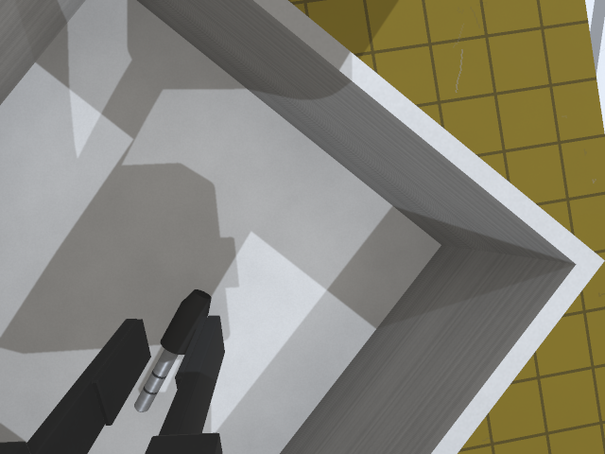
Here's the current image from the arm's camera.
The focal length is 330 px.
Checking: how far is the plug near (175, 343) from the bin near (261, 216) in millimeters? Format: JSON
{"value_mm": 63}
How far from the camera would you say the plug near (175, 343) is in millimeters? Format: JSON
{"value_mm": 134}
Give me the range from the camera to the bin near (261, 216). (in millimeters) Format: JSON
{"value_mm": 147}
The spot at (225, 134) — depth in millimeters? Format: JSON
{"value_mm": 146}
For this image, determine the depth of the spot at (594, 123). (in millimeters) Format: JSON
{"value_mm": 157}
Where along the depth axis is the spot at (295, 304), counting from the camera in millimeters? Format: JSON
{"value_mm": 148}
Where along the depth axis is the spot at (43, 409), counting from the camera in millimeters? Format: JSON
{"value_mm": 144}
